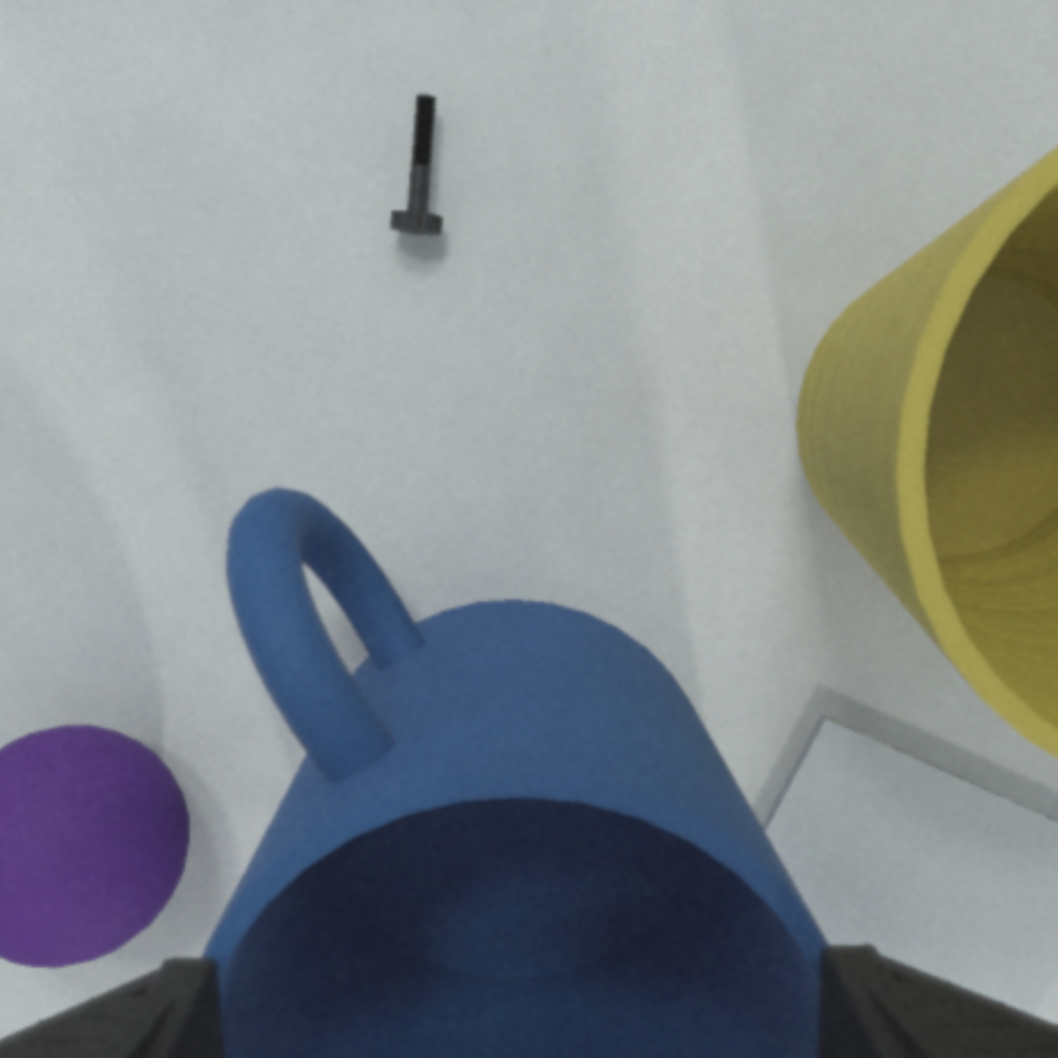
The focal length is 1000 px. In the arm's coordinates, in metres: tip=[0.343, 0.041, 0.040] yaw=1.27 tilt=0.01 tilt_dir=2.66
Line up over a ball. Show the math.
Ball: at (62, 846)
Going straight down, the gripper lands at: (513, 742)
Gap right in the picture: about -0.074 m
Gap up in the picture: about -0.003 m
Picture right, in the arm's axes = (cos(yaw), sin(yaw)) = (cos(1.27), sin(1.27)) = (0.296, 0.955)
Picture up, in the arm's axes = (-sin(yaw), cos(yaw)) = (-0.955, 0.296)
Move = gap right * picture right + gap up * picture up = -0.074 * (0.296, 0.955) + (-0.003) * (-0.955, 0.296) = (-0.019, -0.072) m
New position = tip + move = (0.343, 0.041) + (-0.019, -0.072) = (0.324, -0.031) m
Length of the move = sqrt((-0.019)^2 + (-0.072)^2) = 0.074 m
Already lined up (within 0.02 m)? 0.074 >= 0.02, so no
